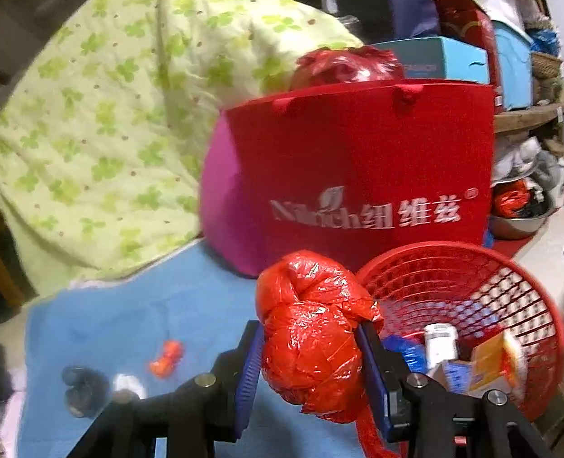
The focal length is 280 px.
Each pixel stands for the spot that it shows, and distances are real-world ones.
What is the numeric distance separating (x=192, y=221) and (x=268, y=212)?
59.3 cm

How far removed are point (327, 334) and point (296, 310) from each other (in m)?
0.02

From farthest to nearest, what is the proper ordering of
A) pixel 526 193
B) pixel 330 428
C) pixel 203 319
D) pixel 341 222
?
pixel 526 193 > pixel 203 319 > pixel 341 222 > pixel 330 428

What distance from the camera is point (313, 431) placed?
0.838ft

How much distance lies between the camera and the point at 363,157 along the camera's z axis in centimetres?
27.7

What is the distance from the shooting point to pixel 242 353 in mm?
91

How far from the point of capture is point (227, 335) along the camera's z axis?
43.2 cm

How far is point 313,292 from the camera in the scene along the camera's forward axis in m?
0.11

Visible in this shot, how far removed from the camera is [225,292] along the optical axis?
0.55 metres

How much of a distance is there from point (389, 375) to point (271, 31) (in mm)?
722

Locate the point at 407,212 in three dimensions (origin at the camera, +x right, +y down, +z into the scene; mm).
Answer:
(147, -22, 302)

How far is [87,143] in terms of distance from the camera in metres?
0.82

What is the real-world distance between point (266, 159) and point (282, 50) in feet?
1.26

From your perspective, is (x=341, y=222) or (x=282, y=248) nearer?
(x=341, y=222)

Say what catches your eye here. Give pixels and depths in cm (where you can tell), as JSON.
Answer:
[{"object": "crumpled red plastic bag", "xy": [312, 340], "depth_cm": 9.8}, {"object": "green quilt", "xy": [104, 105], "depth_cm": 81.3}, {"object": "blue cloth", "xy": [126, 308], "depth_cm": 58.9}, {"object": "dark wad", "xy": [81, 388]}, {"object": "yellow-and-red carton", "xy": [495, 358], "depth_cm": 18.0}, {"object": "pink cushion", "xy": [227, 217], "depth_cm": 53.6}]

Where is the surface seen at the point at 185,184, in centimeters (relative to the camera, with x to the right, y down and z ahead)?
(-35.5, -16.7, 96.3)

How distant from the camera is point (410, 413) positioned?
5.9cm
